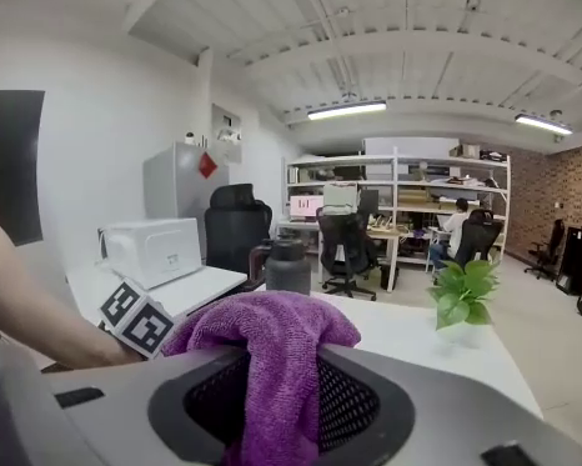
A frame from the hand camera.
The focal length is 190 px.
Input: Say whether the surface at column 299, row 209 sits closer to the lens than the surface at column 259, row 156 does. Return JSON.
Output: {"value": false}
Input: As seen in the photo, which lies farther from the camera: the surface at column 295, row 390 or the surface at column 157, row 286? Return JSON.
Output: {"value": "surface at column 157, row 286"}
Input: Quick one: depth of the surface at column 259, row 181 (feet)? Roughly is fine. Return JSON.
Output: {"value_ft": 9}
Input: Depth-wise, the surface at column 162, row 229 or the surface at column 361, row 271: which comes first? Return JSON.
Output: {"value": "surface at column 162, row 229"}
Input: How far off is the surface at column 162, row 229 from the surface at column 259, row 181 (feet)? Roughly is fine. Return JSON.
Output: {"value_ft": 7}
